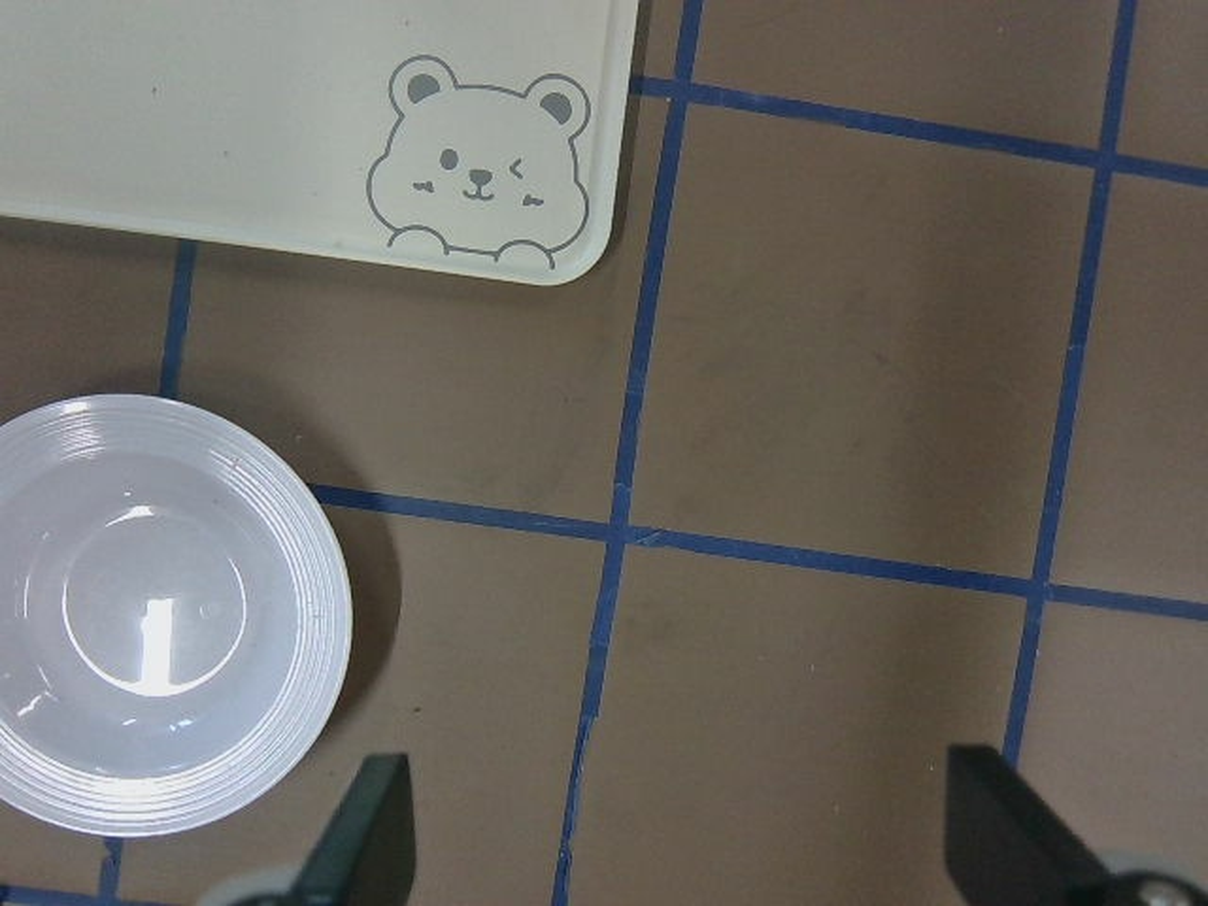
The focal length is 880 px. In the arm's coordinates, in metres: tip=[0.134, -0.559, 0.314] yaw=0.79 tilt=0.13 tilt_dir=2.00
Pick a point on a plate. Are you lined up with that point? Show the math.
Plate: pixel (178, 603)
Going straight down, the gripper lands at: (605, 567)
Gap right in the image ≈ -0.227 m
Gap up in the image ≈ -0.012 m
Image right, in the arm's axes = (cos(yaw), sin(yaw)) = (cos(0.79), sin(0.79)) = (0.704, 0.710)
Image up, in the arm's axes = (-sin(yaw), cos(yaw)) = (-0.710, 0.704)
Move = gap right · image right + gap up · image up = -0.227 · (0.704, 0.710) + (-0.012) · (-0.710, 0.704) = (-0.151, -0.170) m
Goal = tip + move = (0.134, -0.559) + (-0.151, -0.170) = (-0.017, -0.729) m
Length of the move = √((-0.151)² + (-0.170)²) = 0.227 m
Lined up (within 0.02 m)? 0.227 ≥ 0.02, so no
